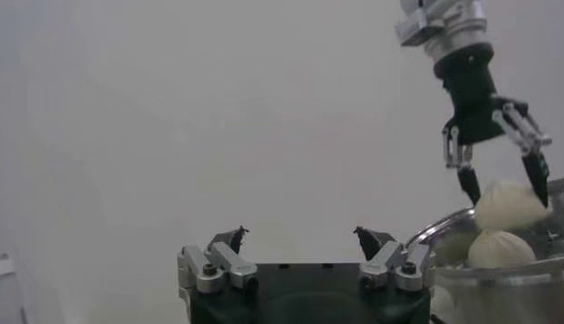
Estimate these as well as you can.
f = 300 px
viewer distance to the surface at (x=207, y=172) (cm): 65.4
viewer distance to the surface at (x=351, y=109) (cm): 67.4
viewer distance to the surface at (x=328, y=224) (cm): 65.9
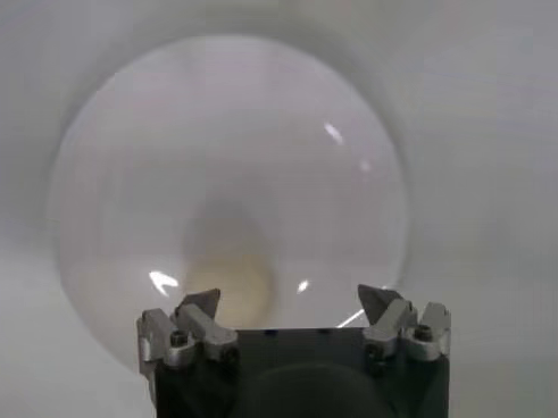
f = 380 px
viewer distance to the surface at (x=332, y=138) (cm): 36.1
viewer distance to the surface at (x=126, y=181) (cm): 33.6
viewer distance to the surface at (x=314, y=286) (cm): 36.1
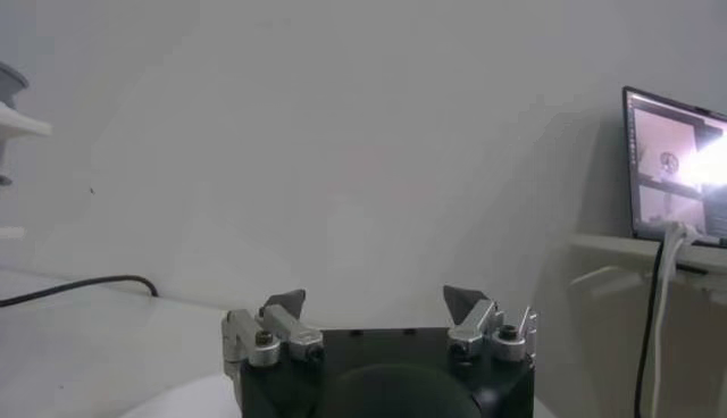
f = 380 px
viewer distance to the surface at (x=595, y=231) (cm): 61.0
viewer distance to the surface at (x=633, y=86) (cm): 61.4
viewer distance to the surface at (x=395, y=326) (cm): 57.7
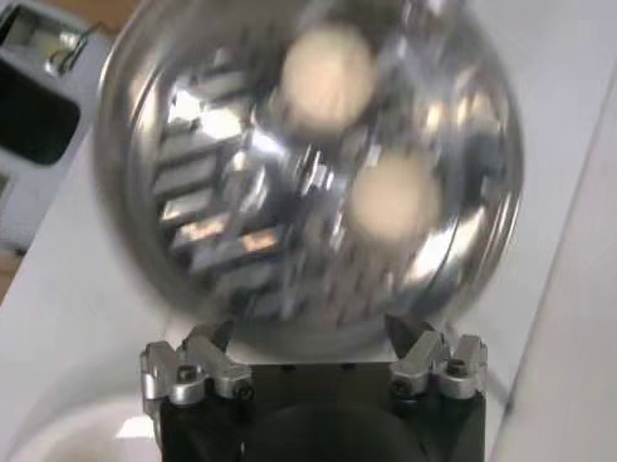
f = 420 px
viewer distance to the surface at (x=559, y=273) (cm): 54.4
viewer distance to the surface at (x=165, y=217) (cm): 32.7
viewer distance to the surface at (x=111, y=427) (cm): 42.4
